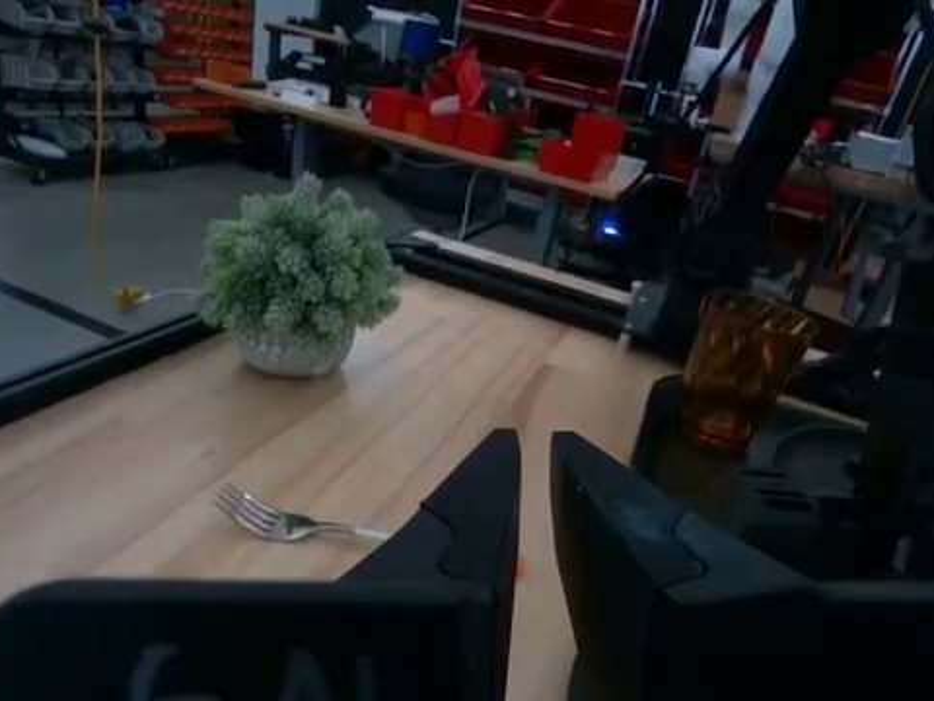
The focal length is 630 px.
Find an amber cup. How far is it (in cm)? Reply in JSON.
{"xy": [755, 333], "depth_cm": 47.6}
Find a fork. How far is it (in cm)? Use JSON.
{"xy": [283, 526], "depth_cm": 35.3}
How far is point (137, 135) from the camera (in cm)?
416.1
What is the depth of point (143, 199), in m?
3.716
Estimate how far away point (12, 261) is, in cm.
265.5
